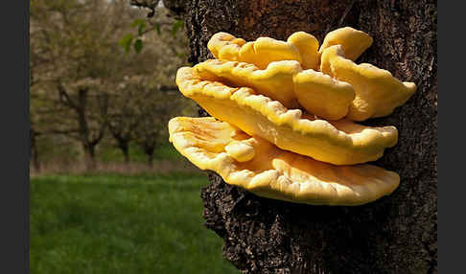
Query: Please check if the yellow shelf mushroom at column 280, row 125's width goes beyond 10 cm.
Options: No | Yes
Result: Yes
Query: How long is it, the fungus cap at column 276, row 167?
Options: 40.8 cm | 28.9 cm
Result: 28.9 cm
